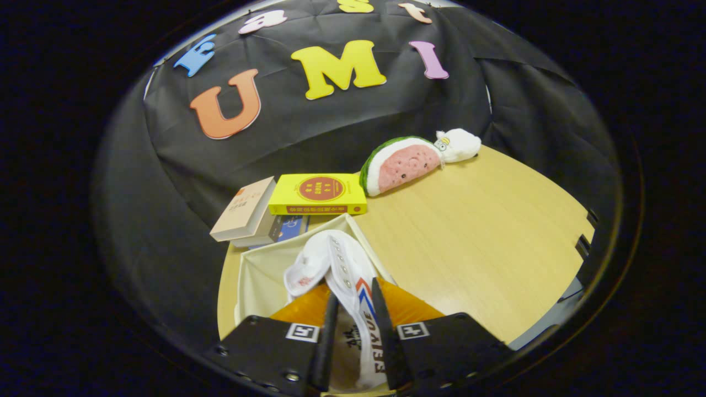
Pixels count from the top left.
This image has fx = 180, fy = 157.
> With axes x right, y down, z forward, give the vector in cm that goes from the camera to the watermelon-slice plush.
(13.5, -14.3, 48.2)
